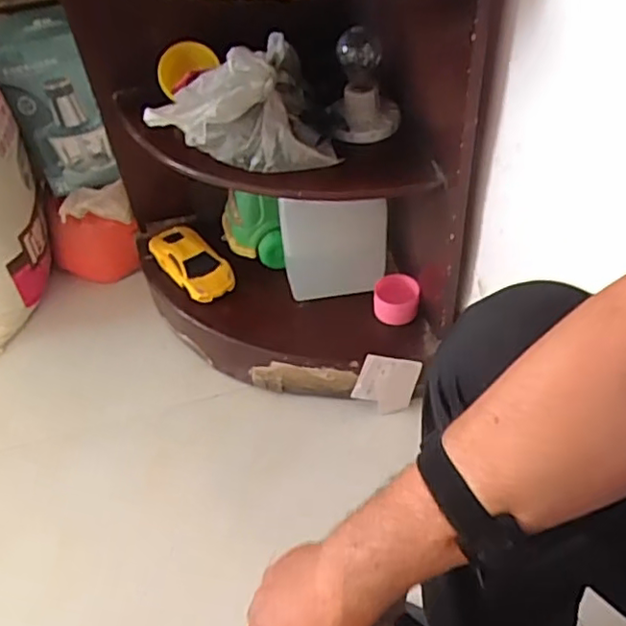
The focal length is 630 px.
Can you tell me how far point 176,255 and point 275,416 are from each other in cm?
30.7

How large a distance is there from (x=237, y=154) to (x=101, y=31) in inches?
12.79

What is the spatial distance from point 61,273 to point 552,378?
40.66 inches

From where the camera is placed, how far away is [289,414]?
1.016 meters

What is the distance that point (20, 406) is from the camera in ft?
3.557

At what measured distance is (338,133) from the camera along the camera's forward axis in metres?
0.813

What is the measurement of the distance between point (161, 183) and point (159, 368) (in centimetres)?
31.6

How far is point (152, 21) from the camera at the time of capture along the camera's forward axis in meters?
0.862

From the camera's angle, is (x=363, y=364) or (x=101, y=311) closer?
(x=363, y=364)

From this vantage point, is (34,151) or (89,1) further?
(34,151)

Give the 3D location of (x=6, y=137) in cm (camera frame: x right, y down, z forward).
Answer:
(-48.0, -27.4, 98.5)

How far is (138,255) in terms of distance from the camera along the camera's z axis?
3.734ft

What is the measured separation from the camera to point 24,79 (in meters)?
1.005

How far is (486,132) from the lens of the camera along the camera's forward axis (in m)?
0.652

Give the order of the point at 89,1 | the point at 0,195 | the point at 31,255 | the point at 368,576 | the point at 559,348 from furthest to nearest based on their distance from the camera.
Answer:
the point at 31,255 → the point at 0,195 → the point at 89,1 → the point at 368,576 → the point at 559,348

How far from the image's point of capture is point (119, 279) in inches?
45.65

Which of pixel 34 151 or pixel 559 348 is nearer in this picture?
pixel 559 348

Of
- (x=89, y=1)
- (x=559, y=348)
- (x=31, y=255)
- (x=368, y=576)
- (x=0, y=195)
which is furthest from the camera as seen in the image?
(x=31, y=255)

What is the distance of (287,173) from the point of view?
0.795 metres

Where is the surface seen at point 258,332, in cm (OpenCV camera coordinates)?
(-8.4, 3.0, 97.2)

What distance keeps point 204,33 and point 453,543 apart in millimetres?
733

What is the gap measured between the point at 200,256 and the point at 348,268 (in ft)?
0.828

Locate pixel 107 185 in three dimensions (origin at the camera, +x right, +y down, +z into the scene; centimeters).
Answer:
(-35.5, -21.9, 108.4)
